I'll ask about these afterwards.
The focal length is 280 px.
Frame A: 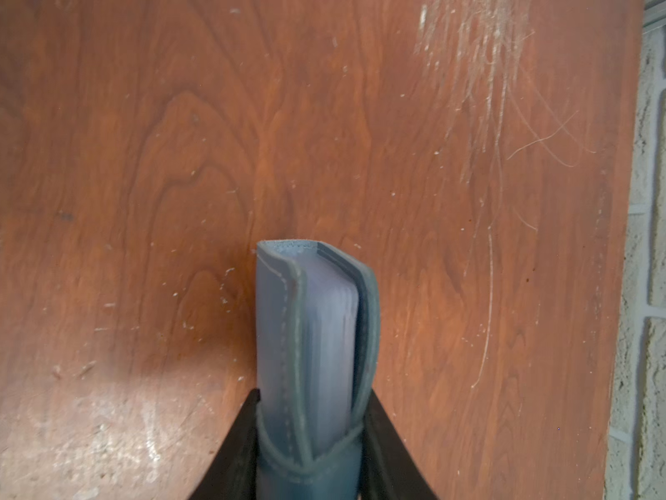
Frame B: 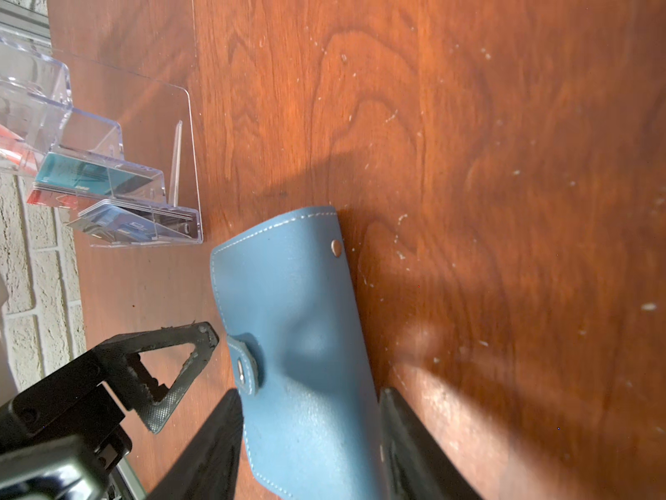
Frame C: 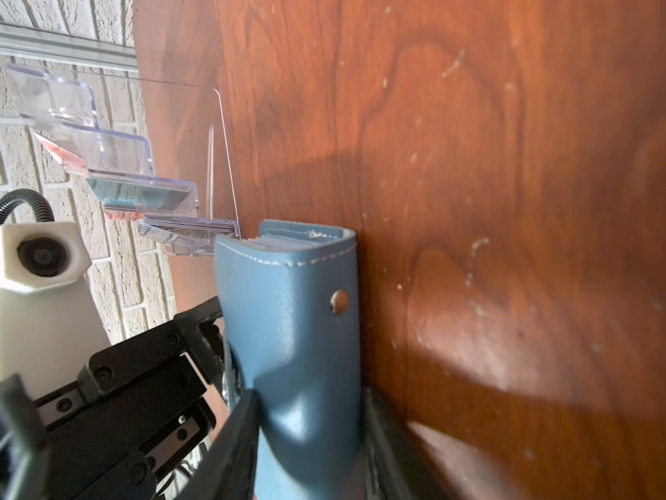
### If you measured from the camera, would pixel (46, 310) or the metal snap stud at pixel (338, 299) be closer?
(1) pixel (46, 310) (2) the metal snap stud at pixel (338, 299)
2

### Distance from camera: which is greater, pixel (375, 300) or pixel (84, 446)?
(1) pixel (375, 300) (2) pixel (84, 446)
2

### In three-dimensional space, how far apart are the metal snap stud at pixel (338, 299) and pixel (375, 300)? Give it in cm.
1.9 cm.

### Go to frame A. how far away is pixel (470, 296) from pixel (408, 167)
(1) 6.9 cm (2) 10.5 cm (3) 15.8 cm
2

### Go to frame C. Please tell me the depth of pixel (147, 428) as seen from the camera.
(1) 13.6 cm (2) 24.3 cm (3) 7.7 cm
1

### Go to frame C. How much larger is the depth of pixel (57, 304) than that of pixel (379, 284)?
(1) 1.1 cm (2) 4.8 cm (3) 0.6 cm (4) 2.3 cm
2

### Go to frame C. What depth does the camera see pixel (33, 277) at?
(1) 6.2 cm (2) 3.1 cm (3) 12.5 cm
3

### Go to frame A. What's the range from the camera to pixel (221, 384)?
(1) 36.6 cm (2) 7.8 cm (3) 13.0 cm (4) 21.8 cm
3

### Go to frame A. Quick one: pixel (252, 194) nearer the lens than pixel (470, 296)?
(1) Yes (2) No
1

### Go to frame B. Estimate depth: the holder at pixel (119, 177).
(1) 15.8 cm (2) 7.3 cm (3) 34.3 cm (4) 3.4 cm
1

